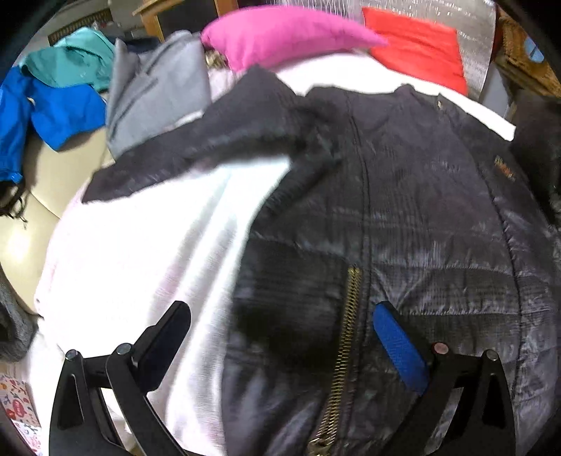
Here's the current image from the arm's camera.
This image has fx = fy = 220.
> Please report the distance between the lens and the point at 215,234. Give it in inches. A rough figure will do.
8
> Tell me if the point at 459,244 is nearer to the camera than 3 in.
no
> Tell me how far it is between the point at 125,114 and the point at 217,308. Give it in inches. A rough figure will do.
20
